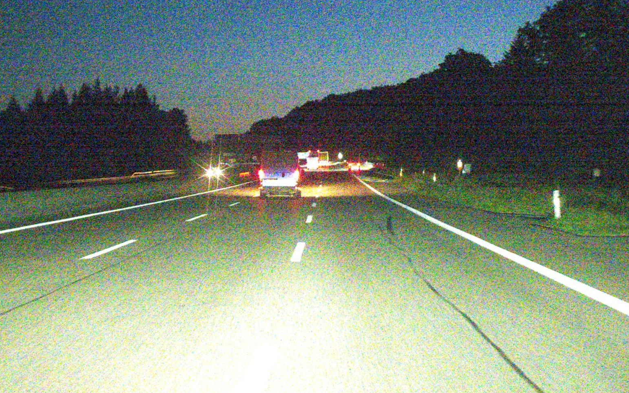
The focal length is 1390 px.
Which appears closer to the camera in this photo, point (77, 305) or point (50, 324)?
point (50, 324)

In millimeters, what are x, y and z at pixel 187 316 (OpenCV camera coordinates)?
(-1352, 1268, 14854)

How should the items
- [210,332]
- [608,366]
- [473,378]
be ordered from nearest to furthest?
1. [473,378]
2. [608,366]
3. [210,332]

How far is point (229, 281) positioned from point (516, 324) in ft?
19.3

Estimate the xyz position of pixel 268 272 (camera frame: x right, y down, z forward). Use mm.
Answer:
(-697, 1144, 21288)

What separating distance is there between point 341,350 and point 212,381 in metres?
2.11

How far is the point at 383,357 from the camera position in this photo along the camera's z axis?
465 inches

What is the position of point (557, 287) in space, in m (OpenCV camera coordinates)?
(3.29, 1.23, 18.90)

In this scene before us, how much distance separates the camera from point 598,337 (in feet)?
43.8

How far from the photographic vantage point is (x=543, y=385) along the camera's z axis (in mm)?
10276

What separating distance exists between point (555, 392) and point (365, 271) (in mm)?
11725

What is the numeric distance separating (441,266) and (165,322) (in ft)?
30.6

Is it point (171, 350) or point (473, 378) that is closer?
point (473, 378)

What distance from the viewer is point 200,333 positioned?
13366 millimetres

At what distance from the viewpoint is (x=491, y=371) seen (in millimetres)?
10933

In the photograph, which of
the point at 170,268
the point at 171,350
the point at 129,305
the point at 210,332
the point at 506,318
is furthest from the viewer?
the point at 170,268

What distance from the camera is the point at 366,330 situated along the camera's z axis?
45.1ft

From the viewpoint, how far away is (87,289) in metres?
18.0

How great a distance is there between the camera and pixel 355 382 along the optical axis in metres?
10.4

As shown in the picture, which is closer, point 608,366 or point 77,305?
point 608,366

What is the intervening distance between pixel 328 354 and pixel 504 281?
832 centimetres

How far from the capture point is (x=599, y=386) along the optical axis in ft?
33.4

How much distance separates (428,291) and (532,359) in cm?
644
